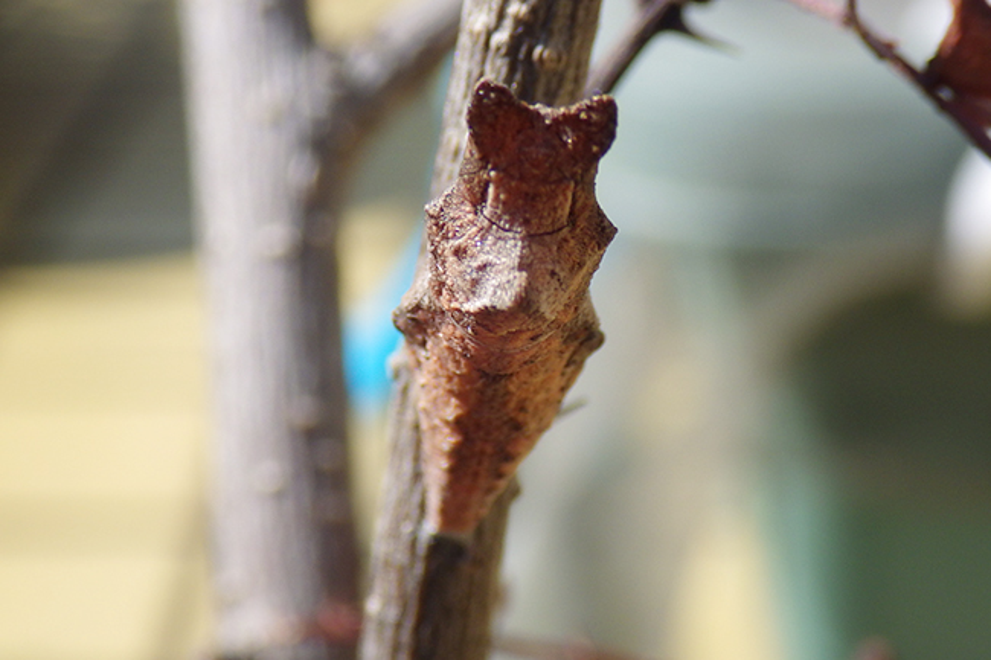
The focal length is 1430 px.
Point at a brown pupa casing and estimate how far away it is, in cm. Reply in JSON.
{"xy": [503, 296], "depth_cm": 10.7}
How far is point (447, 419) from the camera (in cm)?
11.8
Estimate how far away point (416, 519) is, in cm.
12.8
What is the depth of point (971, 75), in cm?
12.3
